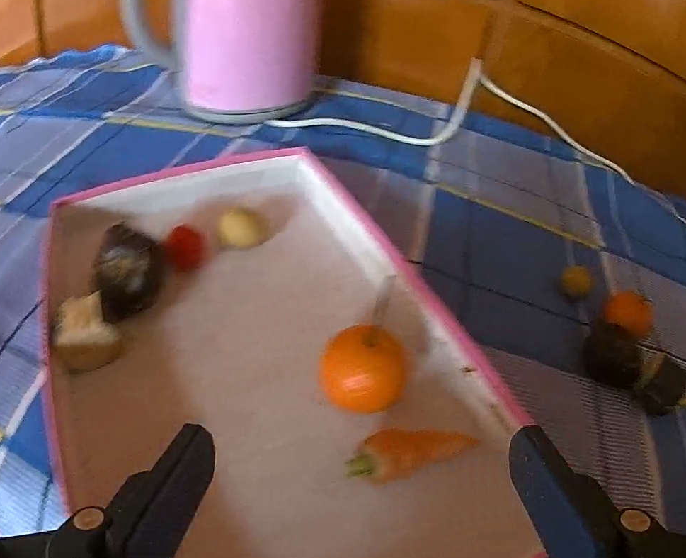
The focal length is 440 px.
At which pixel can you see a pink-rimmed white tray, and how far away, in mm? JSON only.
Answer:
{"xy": [365, 232], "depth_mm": 258}

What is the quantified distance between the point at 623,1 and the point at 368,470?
1.854 ft

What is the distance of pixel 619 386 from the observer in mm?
233

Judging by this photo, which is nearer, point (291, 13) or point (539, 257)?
point (539, 257)

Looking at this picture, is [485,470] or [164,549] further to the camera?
[485,470]

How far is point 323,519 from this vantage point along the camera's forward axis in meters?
0.16

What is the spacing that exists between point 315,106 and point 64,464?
0.41 m

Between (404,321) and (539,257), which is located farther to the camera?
(539,257)

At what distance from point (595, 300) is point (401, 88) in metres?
0.37

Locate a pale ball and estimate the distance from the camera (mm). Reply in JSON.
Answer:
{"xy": [241, 227], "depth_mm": 260}

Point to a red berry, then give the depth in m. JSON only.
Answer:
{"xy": [185, 245], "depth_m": 0.241}

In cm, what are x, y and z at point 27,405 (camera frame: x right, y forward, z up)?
(-16.1, 17.1, -6.0)

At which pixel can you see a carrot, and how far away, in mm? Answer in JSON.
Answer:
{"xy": [411, 451], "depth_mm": 169}

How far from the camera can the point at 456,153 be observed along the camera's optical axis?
1.366 ft

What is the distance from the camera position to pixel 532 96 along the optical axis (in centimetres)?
48.9

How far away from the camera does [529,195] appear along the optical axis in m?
0.39

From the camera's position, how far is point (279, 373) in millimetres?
208

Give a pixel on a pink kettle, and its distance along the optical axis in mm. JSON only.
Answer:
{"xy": [241, 6], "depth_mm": 322}

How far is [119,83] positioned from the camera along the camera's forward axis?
0.47m

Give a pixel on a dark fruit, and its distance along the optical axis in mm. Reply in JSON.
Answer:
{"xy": [128, 274], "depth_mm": 209}

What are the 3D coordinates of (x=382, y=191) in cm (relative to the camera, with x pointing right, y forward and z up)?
(3.1, 34.0, 7.0)

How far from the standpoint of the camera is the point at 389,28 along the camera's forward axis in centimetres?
48.2

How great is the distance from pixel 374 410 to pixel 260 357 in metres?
0.06
